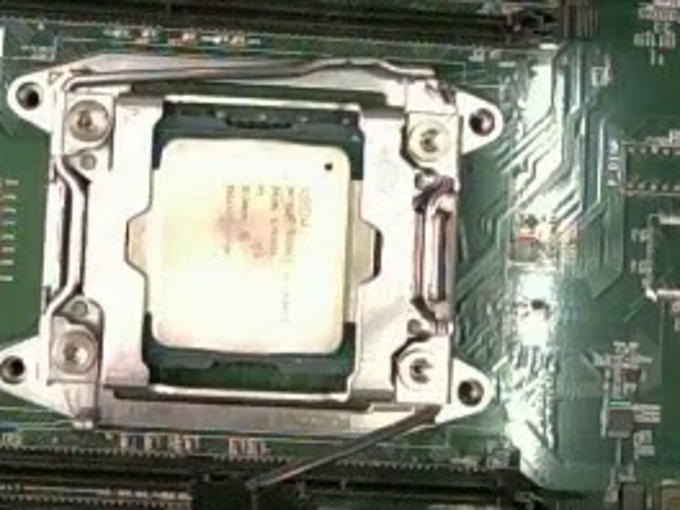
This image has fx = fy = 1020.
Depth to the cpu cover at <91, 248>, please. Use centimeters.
roughly 19.9 centimeters
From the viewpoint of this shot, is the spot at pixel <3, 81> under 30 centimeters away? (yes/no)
yes
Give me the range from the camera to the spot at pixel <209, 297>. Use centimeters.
roughly 20.3 centimeters
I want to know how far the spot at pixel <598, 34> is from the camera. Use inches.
roughly 8.7 inches
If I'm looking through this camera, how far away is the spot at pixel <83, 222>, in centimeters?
roughly 20.0 centimeters
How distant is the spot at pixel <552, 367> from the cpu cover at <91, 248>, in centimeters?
roughly 9.9 centimeters
